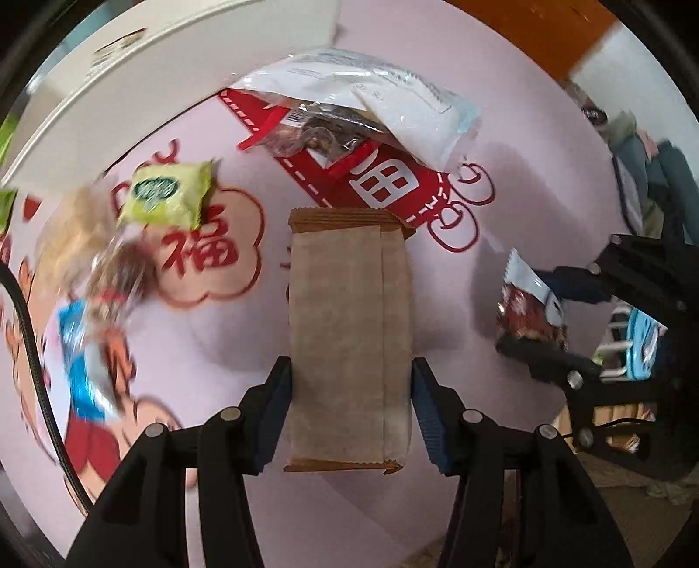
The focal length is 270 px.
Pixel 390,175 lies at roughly 162 millimetres from the camera.
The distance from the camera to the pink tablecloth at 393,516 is 130 millimetres.
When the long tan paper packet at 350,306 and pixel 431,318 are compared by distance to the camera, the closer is the long tan paper packet at 350,306.
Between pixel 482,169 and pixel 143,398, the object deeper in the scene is pixel 482,169.
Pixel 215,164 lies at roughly 149 millimetres from the camera.
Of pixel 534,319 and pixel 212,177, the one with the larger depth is pixel 212,177.
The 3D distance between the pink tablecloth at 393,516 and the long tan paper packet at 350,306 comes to 143 millimetres.
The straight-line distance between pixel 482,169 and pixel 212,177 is 198 millimetres.
